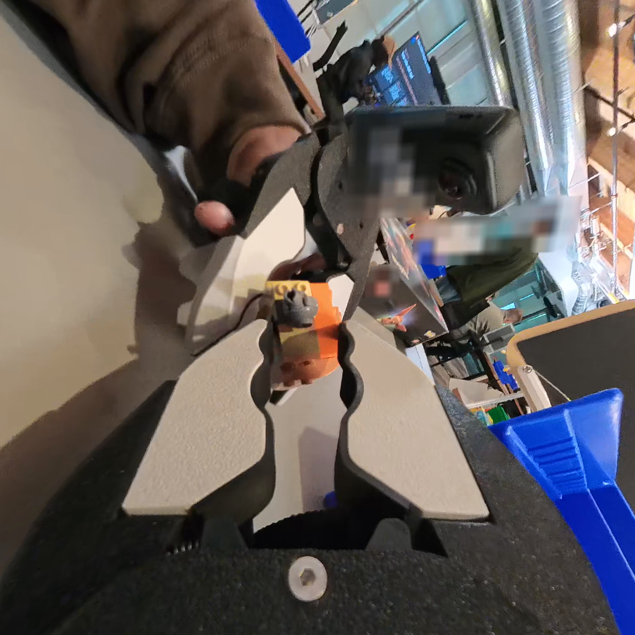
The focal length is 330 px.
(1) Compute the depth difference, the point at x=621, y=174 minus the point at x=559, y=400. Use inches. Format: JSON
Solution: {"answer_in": 166.7}
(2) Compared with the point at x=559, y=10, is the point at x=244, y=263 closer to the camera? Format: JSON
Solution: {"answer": true}
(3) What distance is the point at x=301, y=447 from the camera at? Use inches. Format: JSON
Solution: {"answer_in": 9.1}
